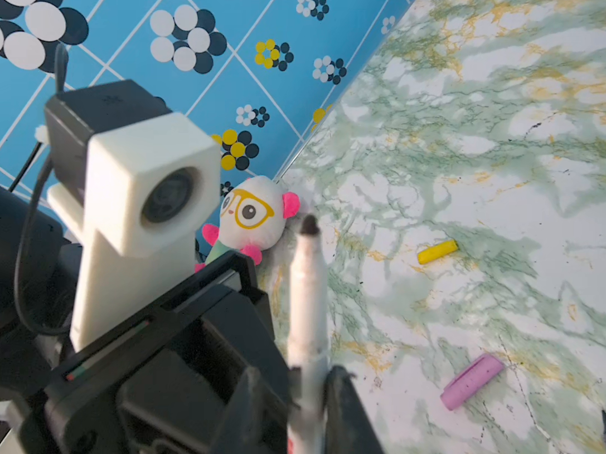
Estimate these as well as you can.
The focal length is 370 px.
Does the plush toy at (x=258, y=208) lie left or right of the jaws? left
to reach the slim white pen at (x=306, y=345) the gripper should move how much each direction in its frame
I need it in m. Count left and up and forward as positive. (-0.005, +0.017, -0.002)
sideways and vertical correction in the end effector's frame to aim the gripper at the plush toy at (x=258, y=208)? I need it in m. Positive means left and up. (+0.036, -0.187)
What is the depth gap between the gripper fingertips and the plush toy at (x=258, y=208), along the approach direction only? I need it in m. 0.394
